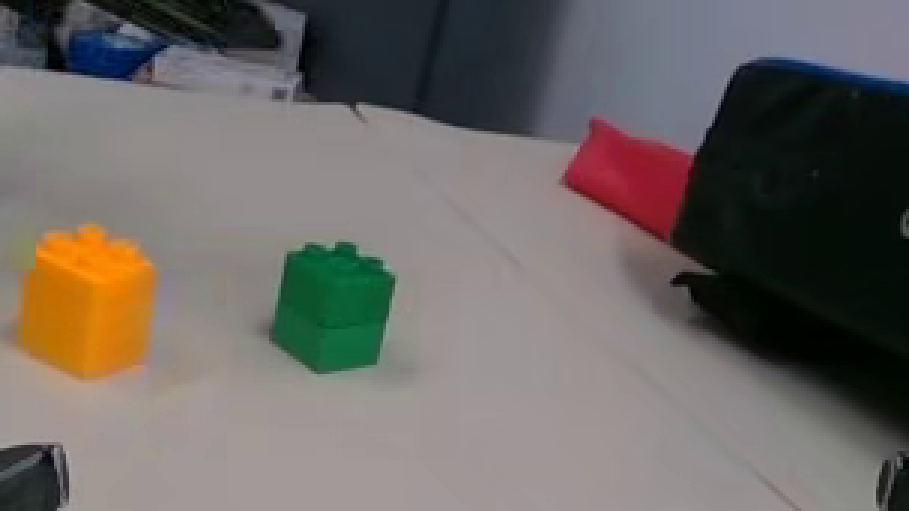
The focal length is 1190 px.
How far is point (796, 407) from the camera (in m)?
0.506
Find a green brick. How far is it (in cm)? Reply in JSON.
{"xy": [330, 351], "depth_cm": 42.7}
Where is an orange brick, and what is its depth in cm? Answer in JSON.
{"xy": [91, 291], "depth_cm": 37.1}
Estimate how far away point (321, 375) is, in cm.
42.7
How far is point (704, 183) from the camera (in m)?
0.569
